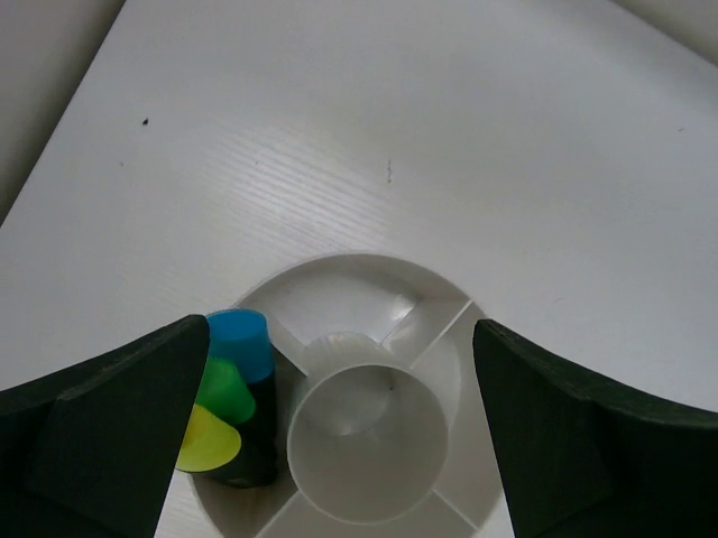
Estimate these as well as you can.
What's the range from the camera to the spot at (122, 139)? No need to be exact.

26 centimetres

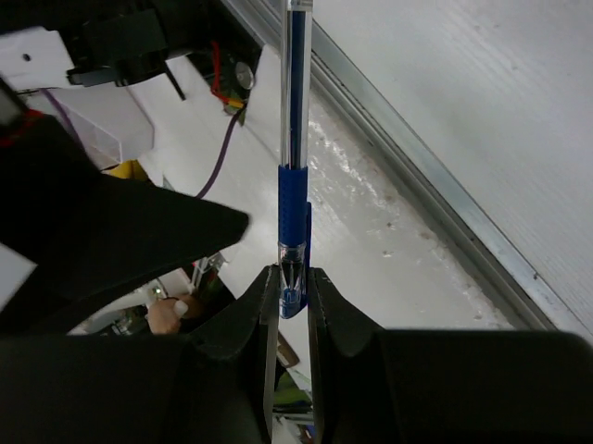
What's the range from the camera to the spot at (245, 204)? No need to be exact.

56 centimetres

